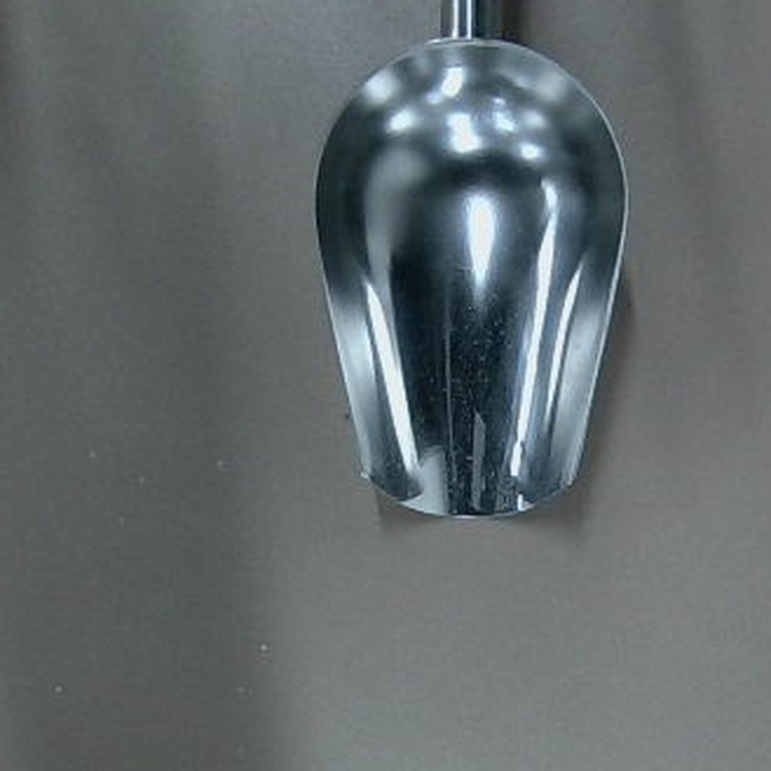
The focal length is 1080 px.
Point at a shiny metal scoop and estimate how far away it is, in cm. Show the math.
Location: (469, 179)
Endpoints: (319, 223), (624, 223)
Span in the image = 624 − 319 = 305 px
Real span ≈ 9.3 cm
Distance from the camera = focal length × real span ÷ span in the image = 1080 × 9.3 ÷ 305 = 32.9 cm
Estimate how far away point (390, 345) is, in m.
0.338
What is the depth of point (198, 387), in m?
0.367
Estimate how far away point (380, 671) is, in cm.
36.7
